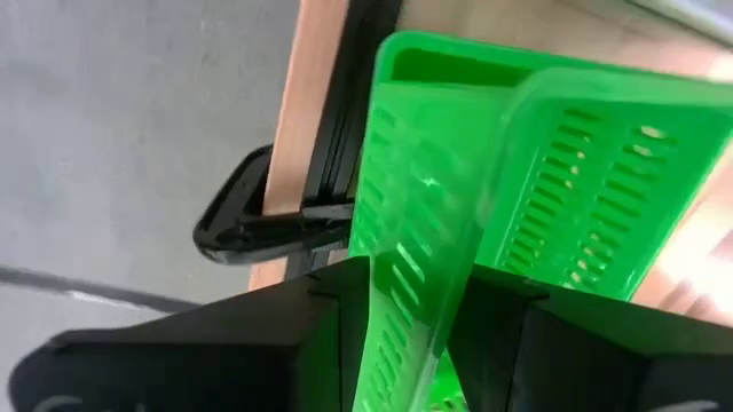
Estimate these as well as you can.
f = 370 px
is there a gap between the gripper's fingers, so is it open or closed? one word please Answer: open
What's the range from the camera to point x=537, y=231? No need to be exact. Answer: 169 mm
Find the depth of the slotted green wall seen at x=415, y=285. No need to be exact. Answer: 89 mm
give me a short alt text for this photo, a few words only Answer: black gripper at slotted green plastic basket
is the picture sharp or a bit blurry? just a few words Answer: a bit blurry
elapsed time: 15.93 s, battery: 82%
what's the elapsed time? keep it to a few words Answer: 15.93 s
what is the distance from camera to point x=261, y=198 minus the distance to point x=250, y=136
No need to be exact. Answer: -691 mm
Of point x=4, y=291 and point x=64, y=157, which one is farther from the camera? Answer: point x=4, y=291
